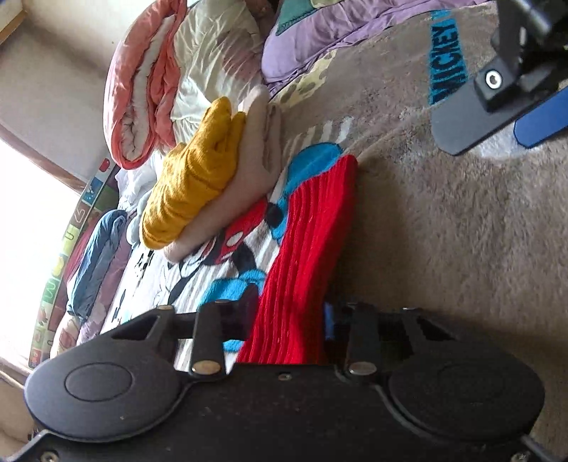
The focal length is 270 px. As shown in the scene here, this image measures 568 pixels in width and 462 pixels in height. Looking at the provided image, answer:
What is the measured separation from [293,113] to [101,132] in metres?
1.697

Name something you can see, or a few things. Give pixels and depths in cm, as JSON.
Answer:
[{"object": "blanket", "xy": [444, 231], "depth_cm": 11.7}, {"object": "red knit", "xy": [309, 256], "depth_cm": 15.3}]

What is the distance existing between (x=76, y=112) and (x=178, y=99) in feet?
4.550

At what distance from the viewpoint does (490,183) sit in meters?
0.105

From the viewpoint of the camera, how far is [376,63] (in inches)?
9.82

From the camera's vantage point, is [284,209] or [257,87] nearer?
[284,209]

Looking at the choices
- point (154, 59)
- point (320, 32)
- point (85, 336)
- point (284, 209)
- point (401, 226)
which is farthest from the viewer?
point (85, 336)

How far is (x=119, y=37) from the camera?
100.4 cm

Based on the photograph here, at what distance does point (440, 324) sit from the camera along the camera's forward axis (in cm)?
7.5

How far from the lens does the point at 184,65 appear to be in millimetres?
582

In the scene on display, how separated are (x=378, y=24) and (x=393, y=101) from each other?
0.223m

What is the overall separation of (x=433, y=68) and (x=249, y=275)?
0.819 feet

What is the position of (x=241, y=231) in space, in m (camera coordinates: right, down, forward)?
(-0.048, 0.003, 0.288)

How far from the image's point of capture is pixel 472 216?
0.108 meters

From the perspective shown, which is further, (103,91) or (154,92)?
(103,91)

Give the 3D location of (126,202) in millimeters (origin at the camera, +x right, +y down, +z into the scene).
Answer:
(-796, -133, 1150)

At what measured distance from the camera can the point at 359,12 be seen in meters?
0.306

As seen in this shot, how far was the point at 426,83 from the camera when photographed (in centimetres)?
17.3
